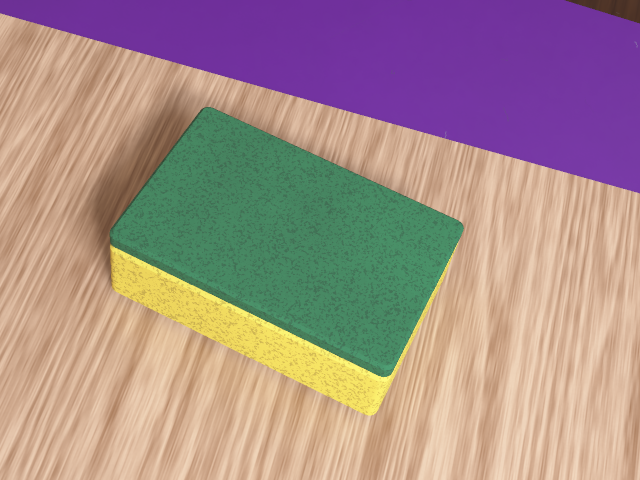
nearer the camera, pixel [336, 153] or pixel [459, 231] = Pixel [459, 231].
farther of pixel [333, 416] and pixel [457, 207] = Pixel [457, 207].
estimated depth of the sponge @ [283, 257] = 327 millimetres.
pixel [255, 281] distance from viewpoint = 321 millimetres.
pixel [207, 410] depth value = 331 millimetres.
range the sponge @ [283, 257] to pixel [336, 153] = 77 millimetres.
